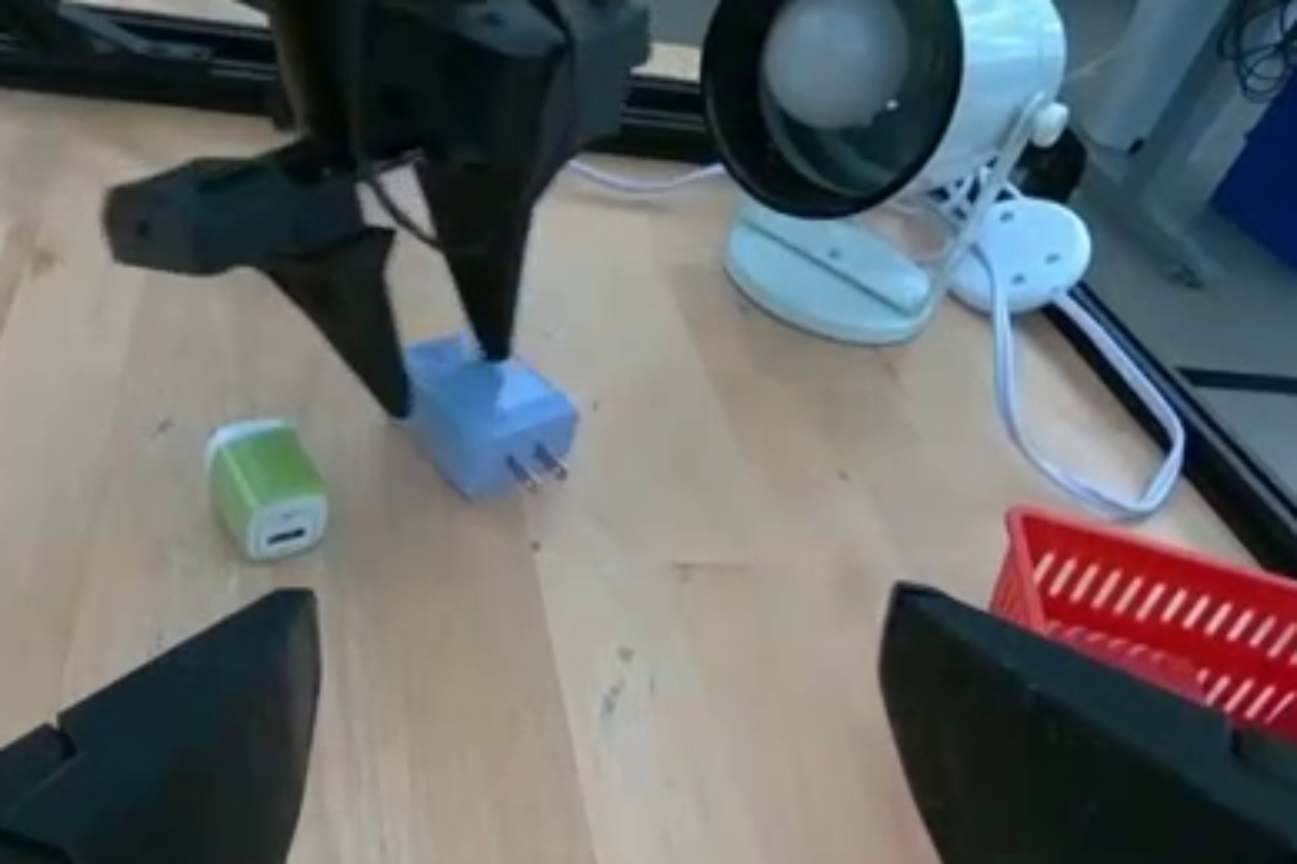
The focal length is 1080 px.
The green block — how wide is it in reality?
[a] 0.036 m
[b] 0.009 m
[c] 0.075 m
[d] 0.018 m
a
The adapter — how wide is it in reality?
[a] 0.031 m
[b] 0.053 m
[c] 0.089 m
b
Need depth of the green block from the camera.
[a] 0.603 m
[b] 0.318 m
b
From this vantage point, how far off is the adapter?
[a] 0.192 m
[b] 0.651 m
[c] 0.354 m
c
